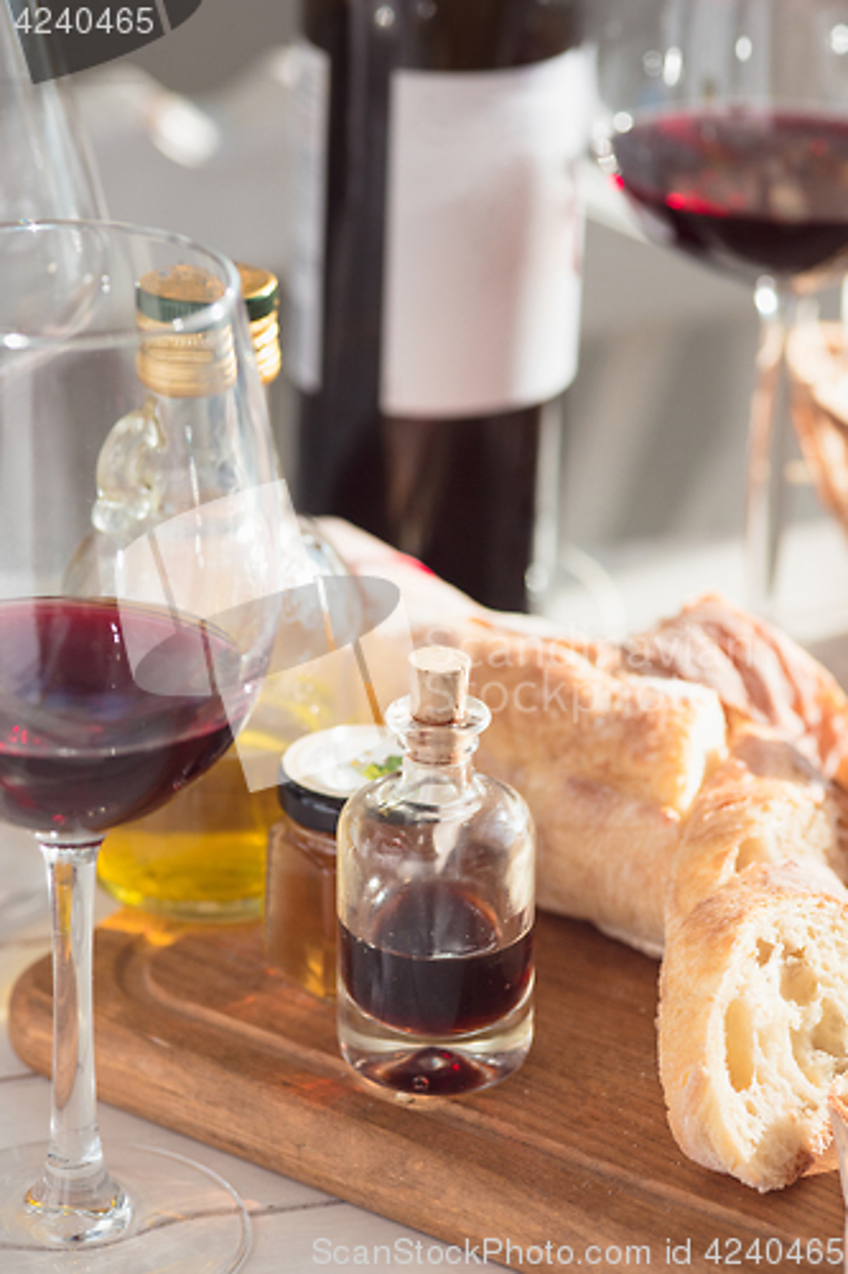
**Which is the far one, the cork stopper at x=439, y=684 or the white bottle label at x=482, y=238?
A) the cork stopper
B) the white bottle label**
B

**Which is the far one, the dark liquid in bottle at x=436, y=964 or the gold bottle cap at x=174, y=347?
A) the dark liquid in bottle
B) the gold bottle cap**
A

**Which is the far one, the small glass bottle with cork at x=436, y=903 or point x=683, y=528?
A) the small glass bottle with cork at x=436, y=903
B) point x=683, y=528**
B

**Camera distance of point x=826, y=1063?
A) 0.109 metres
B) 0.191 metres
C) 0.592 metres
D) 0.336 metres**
C

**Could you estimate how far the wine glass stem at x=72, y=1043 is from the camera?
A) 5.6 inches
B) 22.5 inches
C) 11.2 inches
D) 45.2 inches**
B

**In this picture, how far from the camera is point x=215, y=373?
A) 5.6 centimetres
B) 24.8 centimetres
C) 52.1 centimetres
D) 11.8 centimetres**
C

